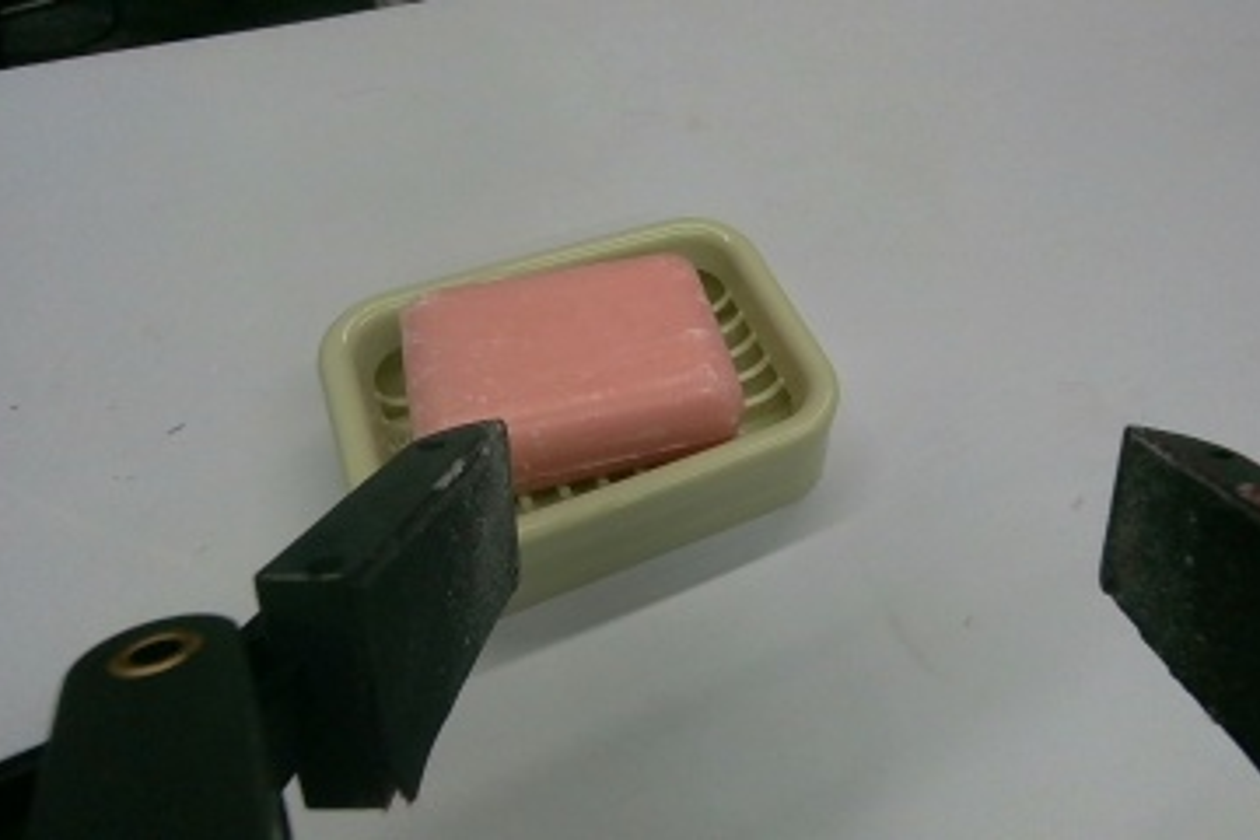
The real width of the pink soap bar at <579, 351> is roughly 72 mm.
